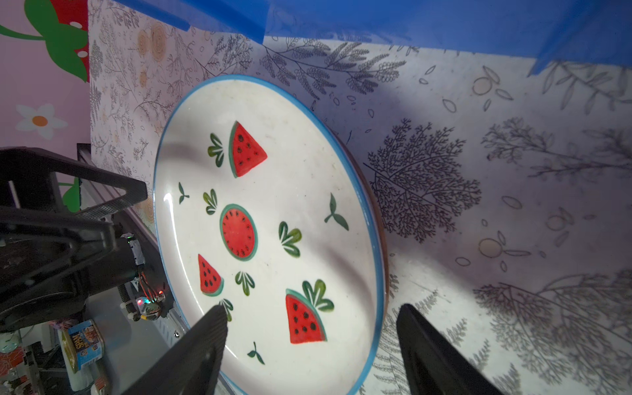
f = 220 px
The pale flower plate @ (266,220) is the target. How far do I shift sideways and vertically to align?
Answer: Shift it 1.1 in left and 0.3 in up.
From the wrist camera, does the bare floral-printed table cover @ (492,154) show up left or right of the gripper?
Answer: The answer is right.
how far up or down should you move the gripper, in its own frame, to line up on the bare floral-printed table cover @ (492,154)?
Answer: It's 2.2 in up in the gripper's frame.
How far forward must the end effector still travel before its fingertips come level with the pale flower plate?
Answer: Roughly 2.4 in.
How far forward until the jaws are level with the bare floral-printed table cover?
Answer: Approximately 1.5 in.
